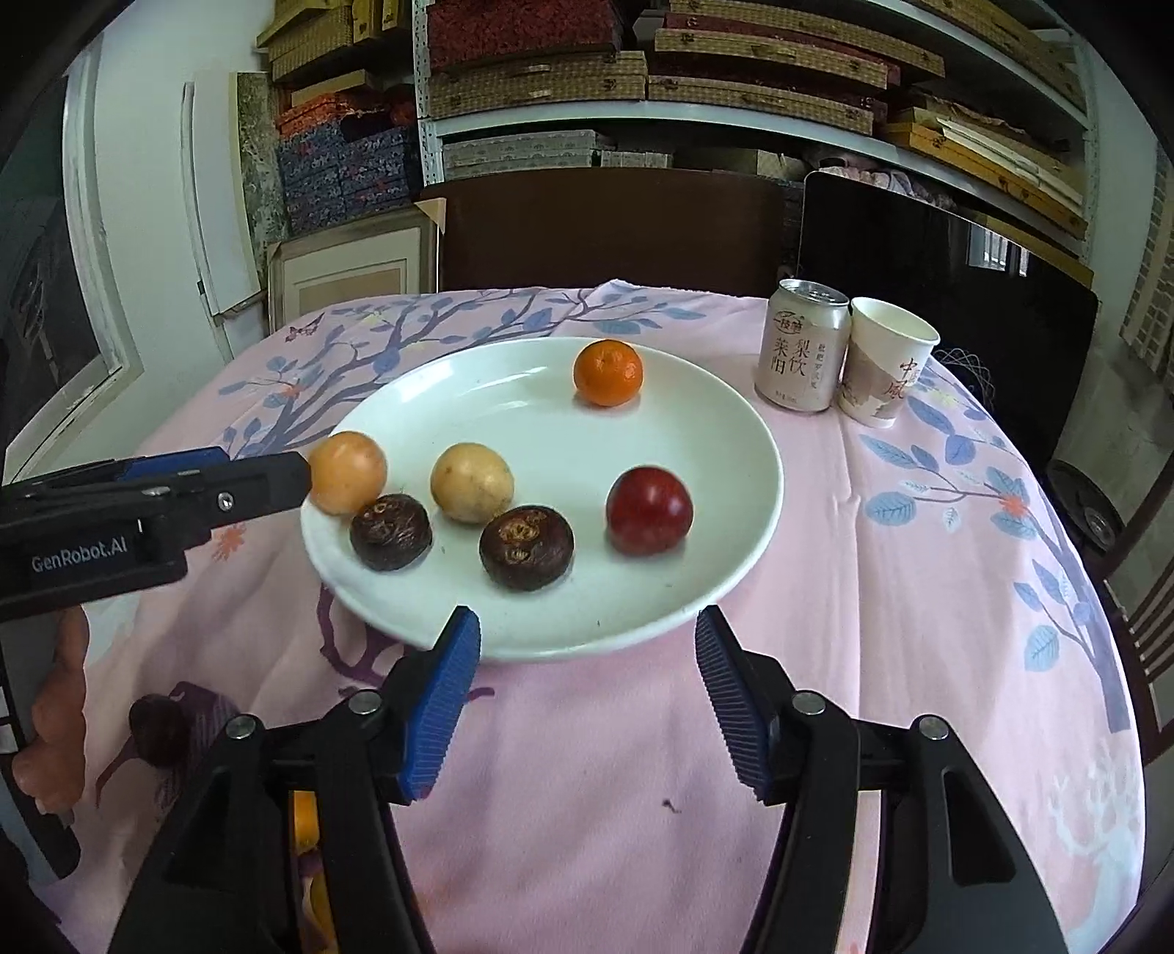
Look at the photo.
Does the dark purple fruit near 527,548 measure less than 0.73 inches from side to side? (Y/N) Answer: N
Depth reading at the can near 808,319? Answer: 10.4 inches
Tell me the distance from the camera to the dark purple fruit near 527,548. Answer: 7.3 inches
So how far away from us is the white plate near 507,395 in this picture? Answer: 12.3 inches
